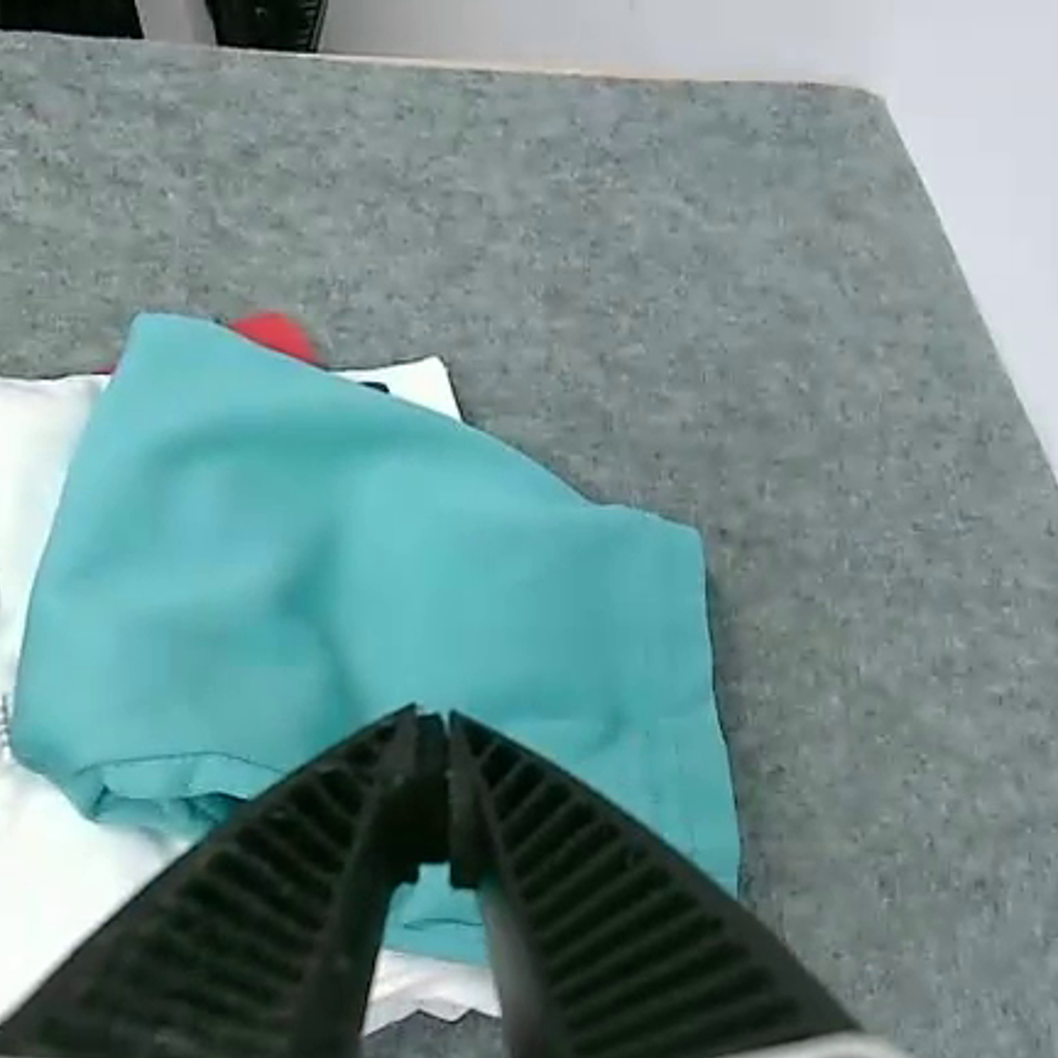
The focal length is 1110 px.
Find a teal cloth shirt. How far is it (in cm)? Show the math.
Location: (292, 552)
Endpoints: (43, 560), (706, 628)
Apparent size = sqrt((706 - 43)^2 + (628 - 560)^2) = 666 px
Physical size: about 15.6 cm
Depth = focal length * physical size / apparent size = 1110 * 15.6 / 666 = 26.0 cm
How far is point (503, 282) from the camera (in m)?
0.356
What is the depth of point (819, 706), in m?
0.333
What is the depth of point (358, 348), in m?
0.331
